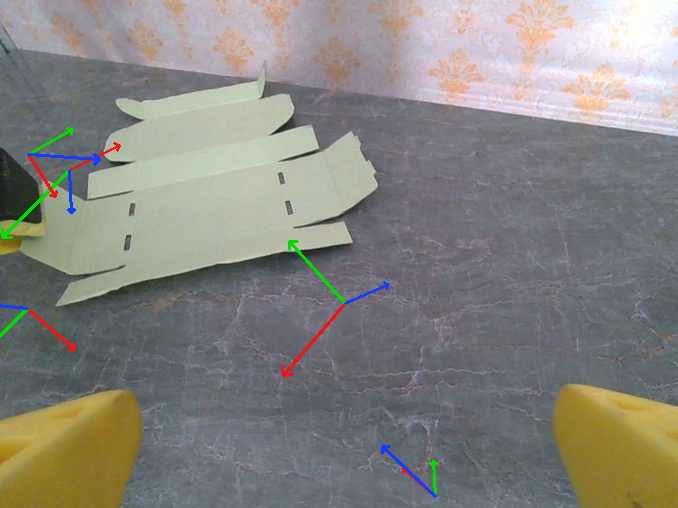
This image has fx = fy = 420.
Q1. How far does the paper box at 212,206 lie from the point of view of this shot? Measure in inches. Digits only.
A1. 15.3

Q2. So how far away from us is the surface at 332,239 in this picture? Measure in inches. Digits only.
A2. 13.7

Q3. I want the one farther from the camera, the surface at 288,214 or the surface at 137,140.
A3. surface at 137,140

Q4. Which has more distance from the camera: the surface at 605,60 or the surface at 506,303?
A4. surface at 605,60

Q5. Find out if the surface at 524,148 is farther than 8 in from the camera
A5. yes

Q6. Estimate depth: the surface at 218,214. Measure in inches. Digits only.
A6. 15.0

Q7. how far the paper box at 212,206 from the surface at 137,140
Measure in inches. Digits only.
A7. 6.4

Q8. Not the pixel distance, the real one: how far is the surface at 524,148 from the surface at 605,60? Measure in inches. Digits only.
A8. 4.3

